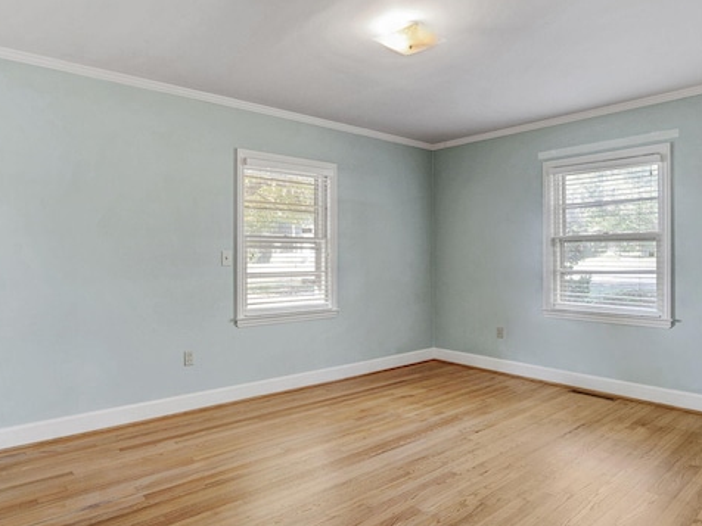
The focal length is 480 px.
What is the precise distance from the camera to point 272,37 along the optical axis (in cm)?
298

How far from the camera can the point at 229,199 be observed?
13.5ft

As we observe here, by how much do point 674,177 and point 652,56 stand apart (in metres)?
1.21

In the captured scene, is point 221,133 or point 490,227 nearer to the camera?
point 221,133

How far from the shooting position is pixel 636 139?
4.30m

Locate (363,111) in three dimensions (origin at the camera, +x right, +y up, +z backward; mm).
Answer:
(109, 1397, -4506)

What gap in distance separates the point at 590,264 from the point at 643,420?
1486 mm

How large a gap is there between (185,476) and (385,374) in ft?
9.11

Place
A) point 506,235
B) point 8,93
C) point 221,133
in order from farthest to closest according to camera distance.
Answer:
point 506,235 > point 221,133 > point 8,93

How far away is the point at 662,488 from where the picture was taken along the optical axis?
2.60 meters

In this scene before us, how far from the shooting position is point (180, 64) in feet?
11.0

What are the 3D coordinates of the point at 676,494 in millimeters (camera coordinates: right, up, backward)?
(1675, -1197, -2534)

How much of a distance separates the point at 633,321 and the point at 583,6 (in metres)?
2.79

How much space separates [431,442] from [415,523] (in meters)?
1.04

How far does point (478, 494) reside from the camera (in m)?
2.50

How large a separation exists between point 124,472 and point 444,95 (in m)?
3.59

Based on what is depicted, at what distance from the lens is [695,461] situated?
116 inches

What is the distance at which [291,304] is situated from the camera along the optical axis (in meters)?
4.55

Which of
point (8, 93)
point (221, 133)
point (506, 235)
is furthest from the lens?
point (506, 235)

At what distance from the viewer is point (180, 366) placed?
12.5ft

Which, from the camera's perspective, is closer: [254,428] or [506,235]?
[254,428]

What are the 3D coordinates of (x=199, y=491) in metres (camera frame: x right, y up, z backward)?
(-0.80, -1.21, -2.49)

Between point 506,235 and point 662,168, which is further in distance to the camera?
point 506,235
